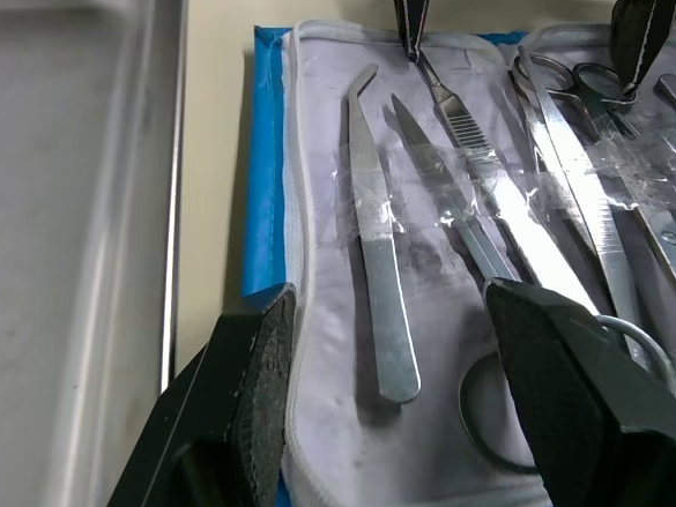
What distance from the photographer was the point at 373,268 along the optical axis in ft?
0.363

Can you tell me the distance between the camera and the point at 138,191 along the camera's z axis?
139 mm

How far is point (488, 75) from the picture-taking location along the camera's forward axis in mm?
162

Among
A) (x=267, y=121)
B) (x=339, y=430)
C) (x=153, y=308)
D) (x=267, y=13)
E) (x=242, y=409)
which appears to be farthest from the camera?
(x=267, y=13)

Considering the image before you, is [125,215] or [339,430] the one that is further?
[125,215]

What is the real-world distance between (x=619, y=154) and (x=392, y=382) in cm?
10.4

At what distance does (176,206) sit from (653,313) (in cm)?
13.0

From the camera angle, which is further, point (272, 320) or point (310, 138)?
point (310, 138)

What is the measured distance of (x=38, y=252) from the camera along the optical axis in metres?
0.130

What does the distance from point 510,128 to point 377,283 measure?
0.075m

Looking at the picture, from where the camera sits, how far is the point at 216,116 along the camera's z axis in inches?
6.16

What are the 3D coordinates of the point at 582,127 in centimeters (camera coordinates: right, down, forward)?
(7.9, -4.1, 14.4)

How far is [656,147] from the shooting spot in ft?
0.456

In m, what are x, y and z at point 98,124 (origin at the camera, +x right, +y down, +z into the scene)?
(-0.083, -0.045, 0.158)

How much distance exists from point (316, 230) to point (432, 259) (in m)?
0.031

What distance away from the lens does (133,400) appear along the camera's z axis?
0.347ft

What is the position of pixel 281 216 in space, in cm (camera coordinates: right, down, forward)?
(-1.5, -1.0, 12.3)

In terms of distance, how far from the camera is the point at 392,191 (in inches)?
4.92

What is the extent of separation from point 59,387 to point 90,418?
12 millimetres

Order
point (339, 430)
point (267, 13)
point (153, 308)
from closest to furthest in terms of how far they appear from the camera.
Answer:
point (339, 430), point (153, 308), point (267, 13)

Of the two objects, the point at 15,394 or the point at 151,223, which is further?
the point at 151,223

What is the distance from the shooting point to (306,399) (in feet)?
0.314

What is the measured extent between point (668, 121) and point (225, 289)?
6.00 inches
